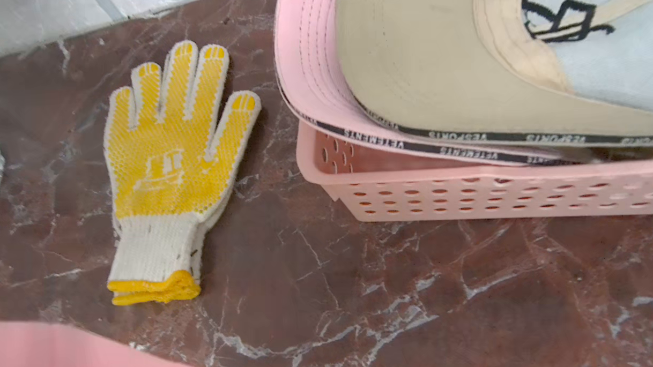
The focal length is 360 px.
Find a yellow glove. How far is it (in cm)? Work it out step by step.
Location: (173, 157)
Endpoints: (119, 304), (203, 49)
Apparent size = sqrt((203 - 119)^2 + (304 - 49)^2) = 268 px
Physical size: about 23.0 cm
Distance from the camera = focal length * physical size / apparent size = 360 * 23.0 / 268 = 30.9 cm
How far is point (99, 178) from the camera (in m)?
0.355
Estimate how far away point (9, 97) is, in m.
0.445
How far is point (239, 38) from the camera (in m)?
0.361
